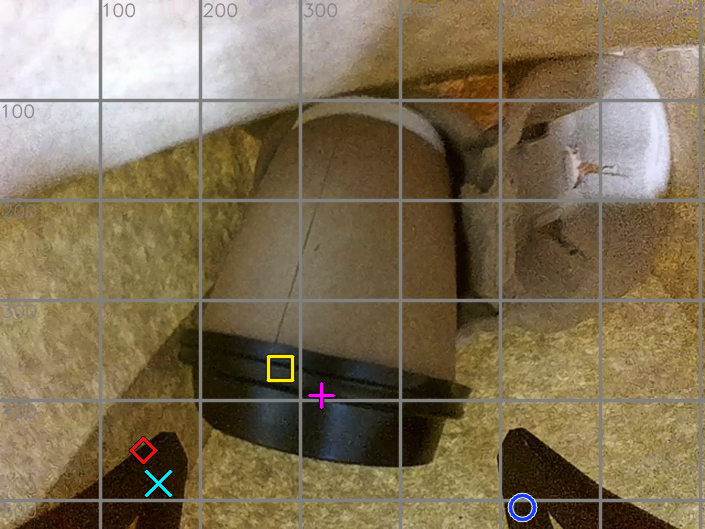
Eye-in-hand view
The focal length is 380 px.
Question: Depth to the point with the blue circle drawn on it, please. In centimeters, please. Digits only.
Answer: 7.8

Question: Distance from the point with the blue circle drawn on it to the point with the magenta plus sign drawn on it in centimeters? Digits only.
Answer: 6.2

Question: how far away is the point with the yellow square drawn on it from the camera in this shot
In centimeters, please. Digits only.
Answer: 8.3

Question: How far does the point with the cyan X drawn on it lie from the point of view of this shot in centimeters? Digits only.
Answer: 7.7

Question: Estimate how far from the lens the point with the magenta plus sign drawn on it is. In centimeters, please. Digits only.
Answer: 8.3

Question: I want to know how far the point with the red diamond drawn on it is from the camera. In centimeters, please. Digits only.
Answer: 7.8

